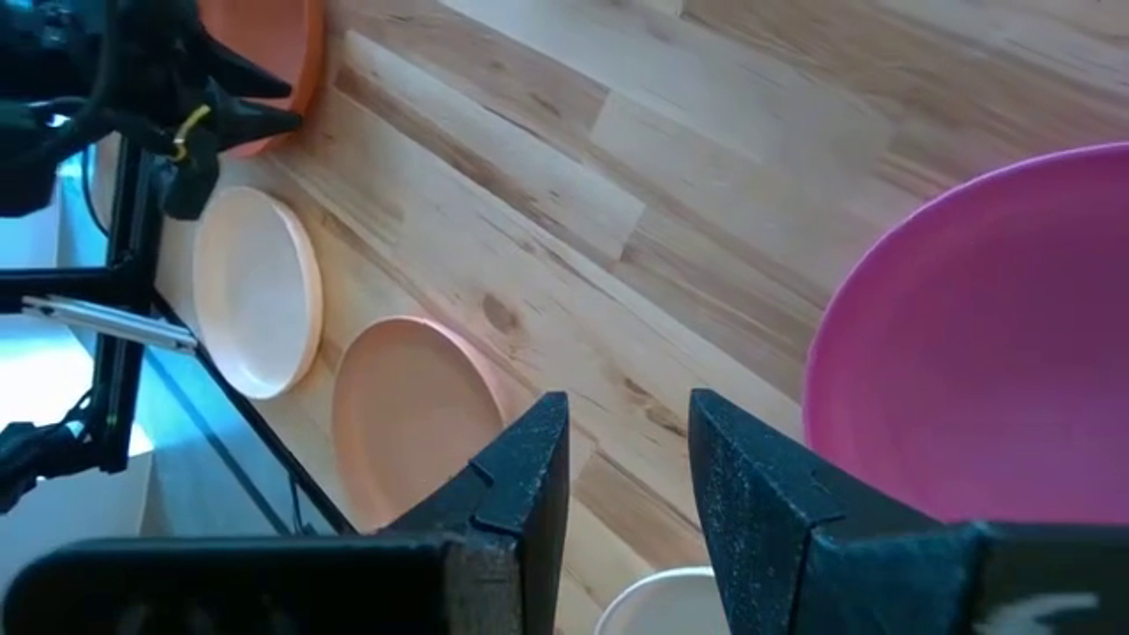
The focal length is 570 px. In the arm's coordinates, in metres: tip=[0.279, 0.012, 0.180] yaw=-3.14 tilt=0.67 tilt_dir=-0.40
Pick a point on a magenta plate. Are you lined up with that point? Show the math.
Magenta plate: pixel (988, 336)
Where the gripper would land if lowered vertically: (830, 327)
Offset right in the image: about 0.055 m
Offset up in the image: about -0.001 m
Image right, in the arm's axes = (cos(yaw), sin(yaw)) = (cos(-3.14), sin(-3.14)) = (-1.000, -0.002)
Image up, in the arm's axes = (-sin(yaw), cos(yaw)) = (0.002, -1.000)
Move = offset right * image right + offset up * image up = 0.055 * (-1.000, -0.002) + (-0.001) * (0.002, -1.000) = (-0.055, 0.001) m
New position = tip + move = (0.279, 0.012) + (-0.055, 0.001) = (0.224, 0.013) m
Distance to move = sqrt((-0.055)^2 + 0.001^2) = 0.055 m
Lined up (within 0.02 m)? 0.055 >= 0.02, so no
